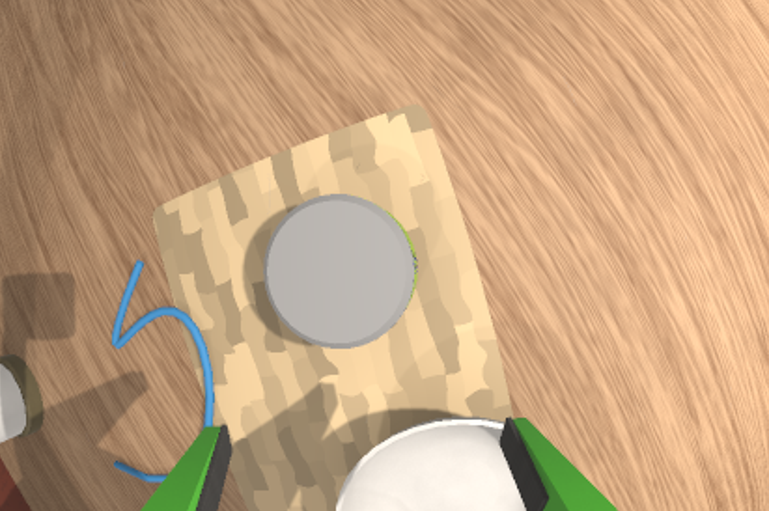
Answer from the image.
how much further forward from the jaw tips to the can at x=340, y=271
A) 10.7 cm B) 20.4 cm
A) 10.7 cm

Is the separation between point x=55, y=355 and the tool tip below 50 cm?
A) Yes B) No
A) Yes

